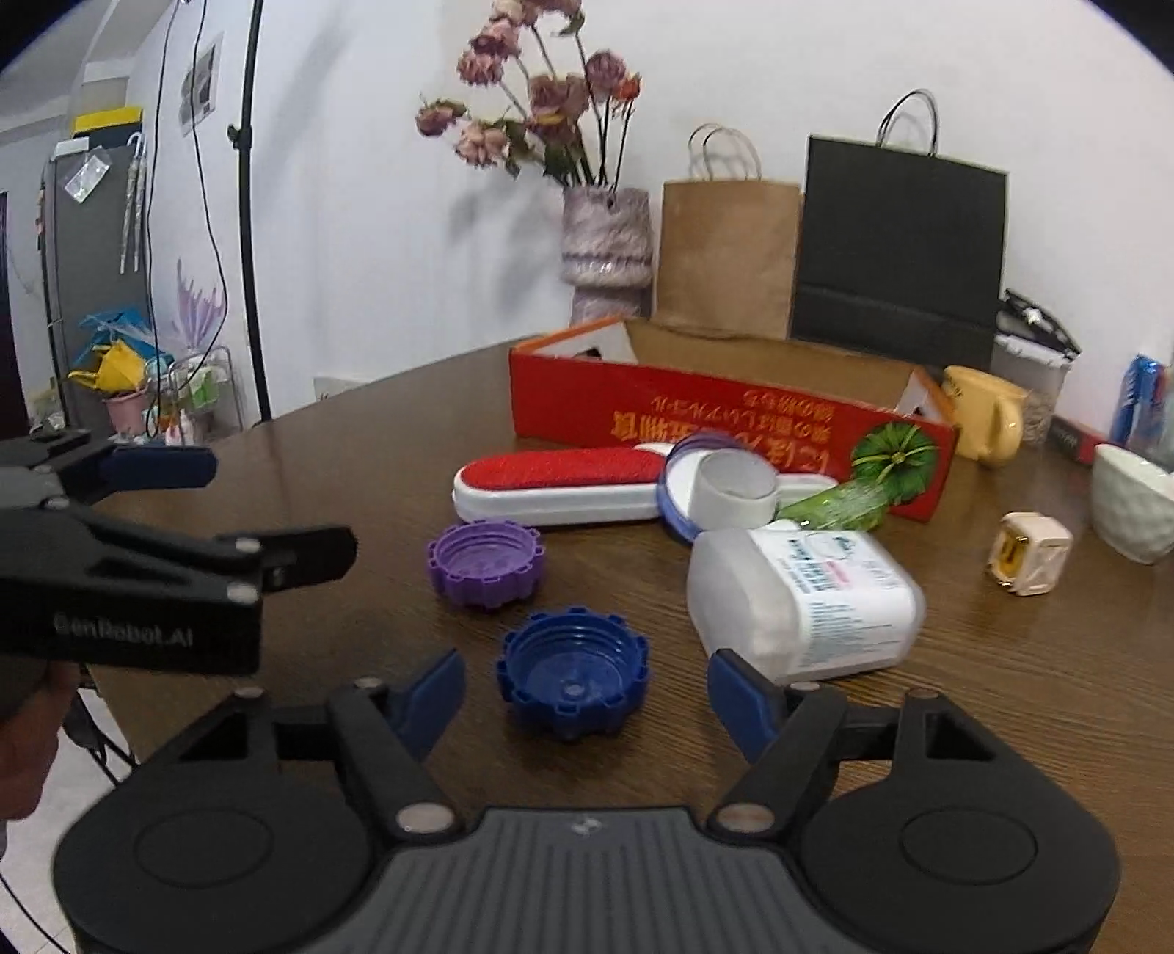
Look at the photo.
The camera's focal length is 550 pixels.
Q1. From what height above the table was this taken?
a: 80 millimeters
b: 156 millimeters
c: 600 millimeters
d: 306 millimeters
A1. b

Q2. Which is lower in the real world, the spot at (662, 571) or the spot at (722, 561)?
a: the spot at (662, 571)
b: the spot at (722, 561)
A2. a

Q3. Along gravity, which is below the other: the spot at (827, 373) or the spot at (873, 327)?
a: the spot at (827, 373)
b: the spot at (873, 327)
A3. a

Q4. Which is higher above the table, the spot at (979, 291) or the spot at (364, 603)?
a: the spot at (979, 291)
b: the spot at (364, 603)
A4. a

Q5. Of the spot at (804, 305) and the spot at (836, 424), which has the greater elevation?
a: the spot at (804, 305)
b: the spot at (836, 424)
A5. a

